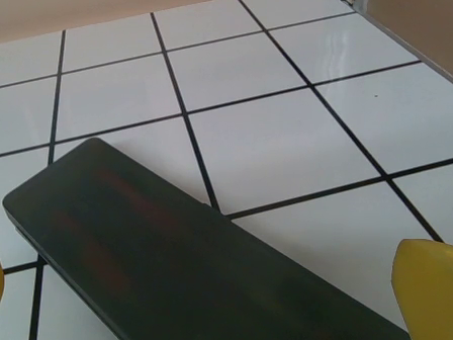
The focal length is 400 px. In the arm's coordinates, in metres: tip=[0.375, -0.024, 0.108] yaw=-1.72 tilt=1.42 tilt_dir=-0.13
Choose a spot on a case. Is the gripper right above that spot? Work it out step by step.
Case: pixel (186, 276)
Spot straight below the gripper: below the picture
Error right in the picture: about -0.012 m
Error up in the picture: about 0.045 m
Picture right, in the arm's axes = (cos(yaw), sin(yaw)) = (cos(-1.72), sin(-1.72)) = (-0.149, -0.989)
Picture up, in the arm's axes = (-sin(yaw), cos(yaw)) = (0.989, -0.149)
Move = error right * picture right + error up * picture up = -0.012 * (-0.149, -0.989) + 0.045 * (0.989, -0.149) = (0.046, 0.005) m
Target = tip + move = (0.375, -0.024) + (0.046, 0.005) = (0.421, -0.019) m
Distance to move = sqrt(0.046^2 + 0.005^2) = 0.046 m
Lined up (within 0.02 m)? 0.046 >= 0.02, so no
